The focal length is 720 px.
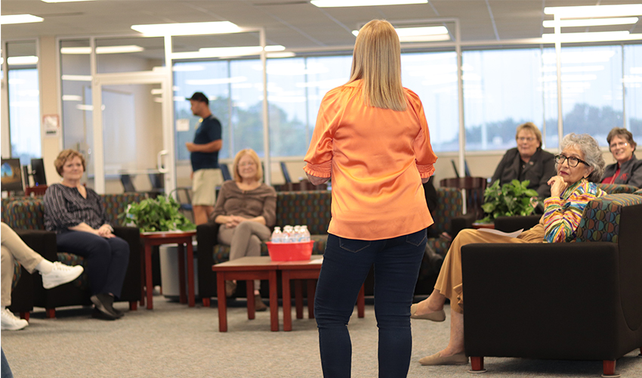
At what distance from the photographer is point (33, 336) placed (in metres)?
4.49

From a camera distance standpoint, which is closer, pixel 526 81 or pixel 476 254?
pixel 476 254

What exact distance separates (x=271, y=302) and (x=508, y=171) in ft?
8.08

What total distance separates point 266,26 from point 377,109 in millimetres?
7508

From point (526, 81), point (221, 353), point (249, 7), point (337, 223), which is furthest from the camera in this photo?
point (526, 81)

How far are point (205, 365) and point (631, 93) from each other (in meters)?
7.36

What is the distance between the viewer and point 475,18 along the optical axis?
9.22 m

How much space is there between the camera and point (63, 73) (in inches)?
386

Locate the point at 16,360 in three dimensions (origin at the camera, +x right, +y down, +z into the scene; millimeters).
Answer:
(-1602, 903, 3766)

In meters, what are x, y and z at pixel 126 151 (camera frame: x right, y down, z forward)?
(-2.62, -0.50, 9.66)

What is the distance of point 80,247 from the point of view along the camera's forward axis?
5.16 metres

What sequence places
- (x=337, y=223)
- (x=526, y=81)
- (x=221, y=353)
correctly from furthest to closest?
(x=526, y=81)
(x=221, y=353)
(x=337, y=223)

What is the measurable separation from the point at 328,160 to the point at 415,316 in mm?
1498

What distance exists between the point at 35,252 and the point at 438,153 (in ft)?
20.2

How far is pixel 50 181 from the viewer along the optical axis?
10016 mm

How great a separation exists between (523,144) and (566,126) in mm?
3703

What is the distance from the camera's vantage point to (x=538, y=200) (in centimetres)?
520

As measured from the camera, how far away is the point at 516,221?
14.5 ft

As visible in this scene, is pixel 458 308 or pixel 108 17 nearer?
pixel 458 308

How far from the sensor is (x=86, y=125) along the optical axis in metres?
9.72

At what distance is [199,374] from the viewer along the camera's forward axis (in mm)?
3342

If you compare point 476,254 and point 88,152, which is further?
point 88,152

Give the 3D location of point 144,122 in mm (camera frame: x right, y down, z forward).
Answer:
(-2363, -896, 9602)
